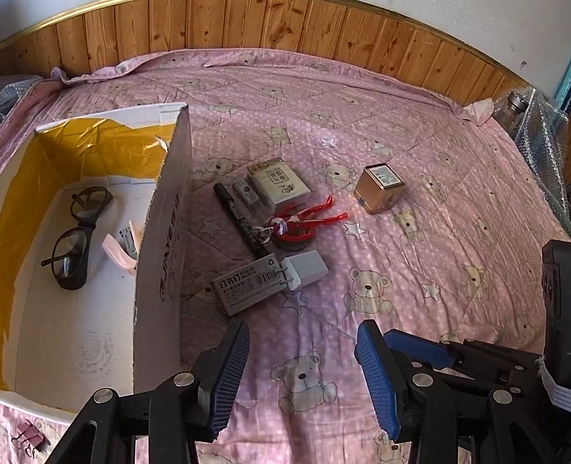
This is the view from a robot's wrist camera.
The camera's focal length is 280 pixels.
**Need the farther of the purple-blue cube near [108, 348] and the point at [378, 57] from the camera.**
This image doesn't seem to have a purple-blue cube in it.

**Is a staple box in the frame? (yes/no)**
Yes

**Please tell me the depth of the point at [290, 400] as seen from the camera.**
That's 0.220 metres.

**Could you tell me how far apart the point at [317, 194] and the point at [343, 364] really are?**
~0.225 metres

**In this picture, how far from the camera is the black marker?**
About 0.325 metres from the camera.

